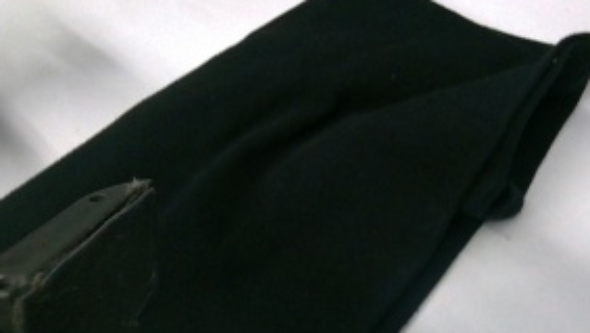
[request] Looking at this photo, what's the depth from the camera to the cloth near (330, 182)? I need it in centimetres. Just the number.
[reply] 21.6
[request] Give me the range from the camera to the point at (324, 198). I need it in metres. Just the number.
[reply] 0.214
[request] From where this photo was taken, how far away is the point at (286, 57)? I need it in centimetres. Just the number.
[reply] 27.4
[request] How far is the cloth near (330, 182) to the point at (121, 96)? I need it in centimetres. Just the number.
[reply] 17.1
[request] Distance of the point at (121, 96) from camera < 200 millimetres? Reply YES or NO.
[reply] NO
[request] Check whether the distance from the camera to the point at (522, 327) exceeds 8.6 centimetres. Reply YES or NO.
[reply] YES
